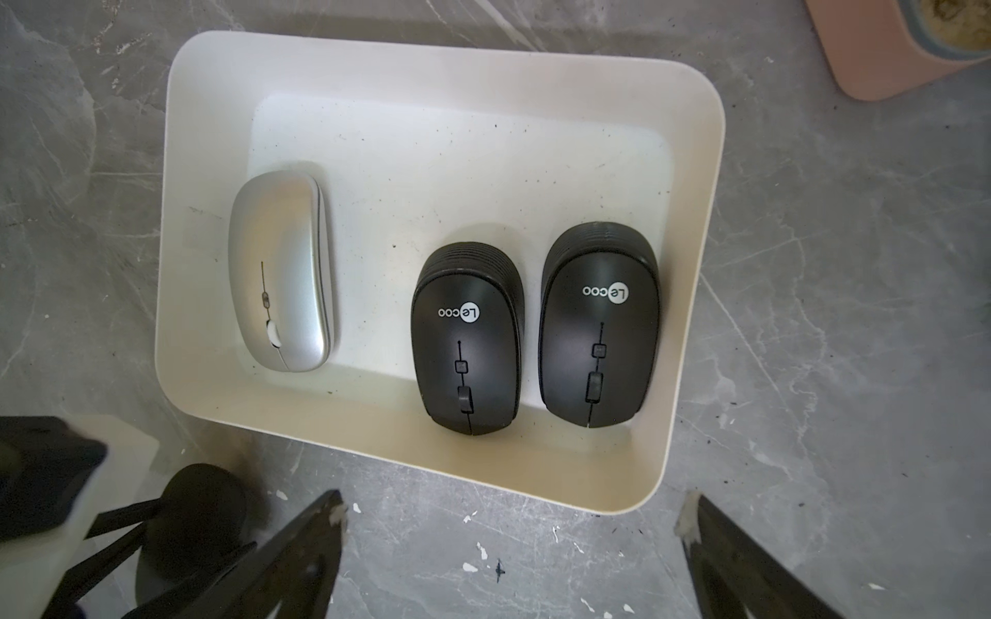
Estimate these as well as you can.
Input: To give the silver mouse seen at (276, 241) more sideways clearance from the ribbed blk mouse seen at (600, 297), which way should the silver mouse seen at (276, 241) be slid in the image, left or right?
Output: left
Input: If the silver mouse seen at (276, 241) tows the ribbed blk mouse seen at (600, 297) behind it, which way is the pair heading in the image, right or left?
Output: left
